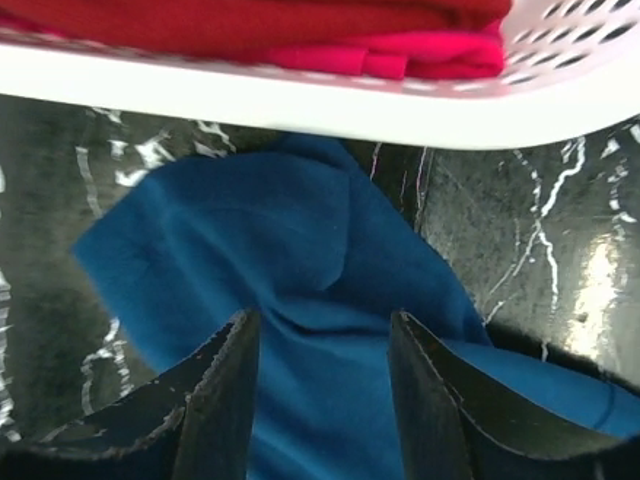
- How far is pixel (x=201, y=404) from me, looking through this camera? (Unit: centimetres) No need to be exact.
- 9 cm
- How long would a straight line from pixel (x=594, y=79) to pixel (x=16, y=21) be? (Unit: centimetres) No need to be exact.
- 12 cm
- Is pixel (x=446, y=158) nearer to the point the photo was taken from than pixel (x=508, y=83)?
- No
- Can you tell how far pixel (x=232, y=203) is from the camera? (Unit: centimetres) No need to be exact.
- 19 cm
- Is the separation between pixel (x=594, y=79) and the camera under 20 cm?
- Yes
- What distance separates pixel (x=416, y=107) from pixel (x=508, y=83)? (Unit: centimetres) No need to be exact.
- 3 cm
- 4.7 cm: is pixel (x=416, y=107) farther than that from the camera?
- Yes
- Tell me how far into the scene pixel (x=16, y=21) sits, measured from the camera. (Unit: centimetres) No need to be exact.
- 13 cm
